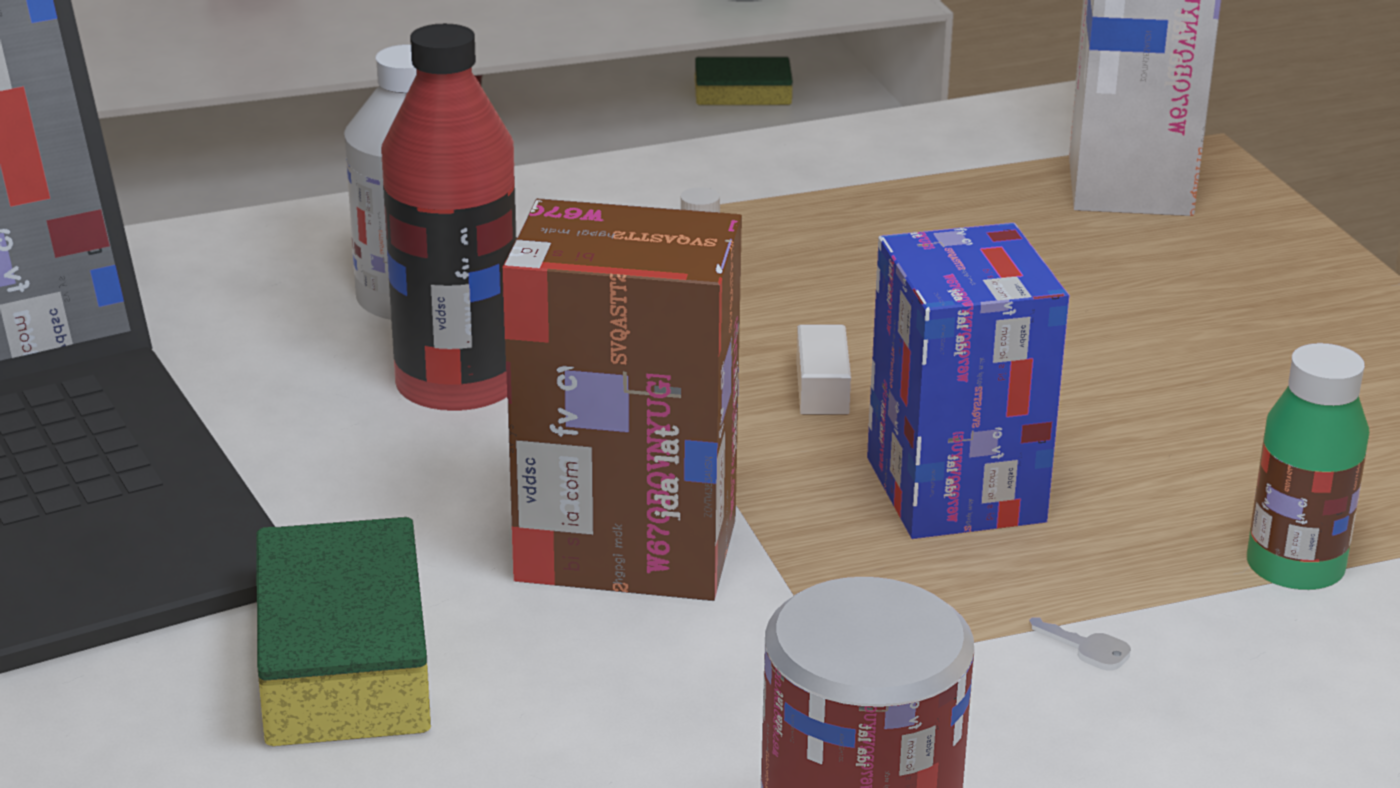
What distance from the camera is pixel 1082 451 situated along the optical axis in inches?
46.66

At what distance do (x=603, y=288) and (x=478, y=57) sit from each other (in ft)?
3.950

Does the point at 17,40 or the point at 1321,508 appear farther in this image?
the point at 17,40

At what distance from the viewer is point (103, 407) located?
1.187m

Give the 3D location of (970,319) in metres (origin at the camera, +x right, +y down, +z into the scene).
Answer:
(0.116, -0.032, 1.065)

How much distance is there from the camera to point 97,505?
1.115 metres

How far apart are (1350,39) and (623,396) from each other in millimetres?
3158

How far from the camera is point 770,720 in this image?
87.7cm

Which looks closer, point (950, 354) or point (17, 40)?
point (950, 354)

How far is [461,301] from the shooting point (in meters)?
1.182

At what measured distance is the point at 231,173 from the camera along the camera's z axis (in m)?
2.266

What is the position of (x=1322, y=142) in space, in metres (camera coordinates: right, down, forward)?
(0.907, -0.366, 3.608)

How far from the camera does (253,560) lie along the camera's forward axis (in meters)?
1.079

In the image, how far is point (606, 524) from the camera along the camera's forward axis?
106.4 cm

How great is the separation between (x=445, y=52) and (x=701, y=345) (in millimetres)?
218

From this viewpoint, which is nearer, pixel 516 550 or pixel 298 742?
pixel 298 742

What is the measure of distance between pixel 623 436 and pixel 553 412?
1.22 inches

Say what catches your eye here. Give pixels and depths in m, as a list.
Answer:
- bottle (1310, 472): 1.057 m
- sponge (340, 632): 0.987 m
